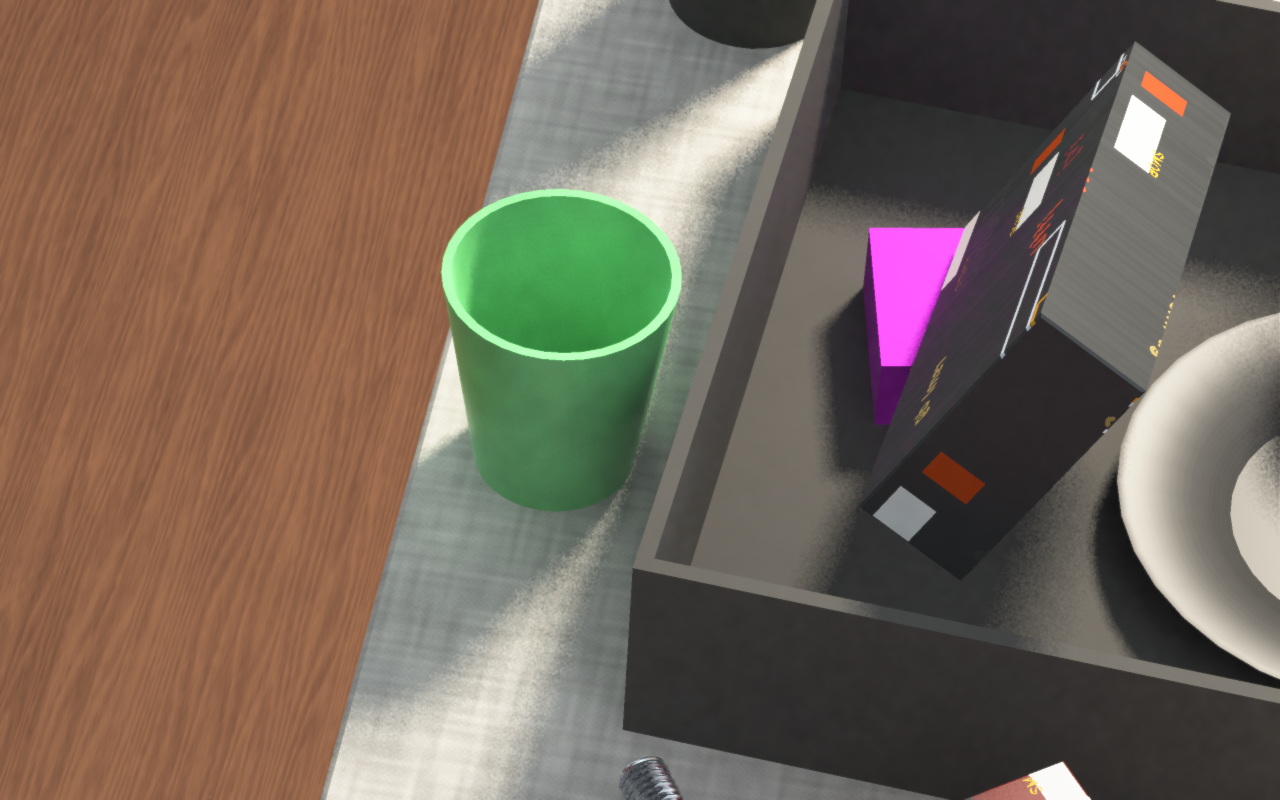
Give the depth of the cup at pixel (558,303) relative to the camera. Tell me briefly.
Around 158 cm.
I want the one farther from the camera, the box at pixel (1048,313) or pixel (475,1). Tell me briefly.
Pixel (475,1).
How far is pixel (458,539) from me, looking through this camera? Tell me briefly.
Somewhere near 157 cm.
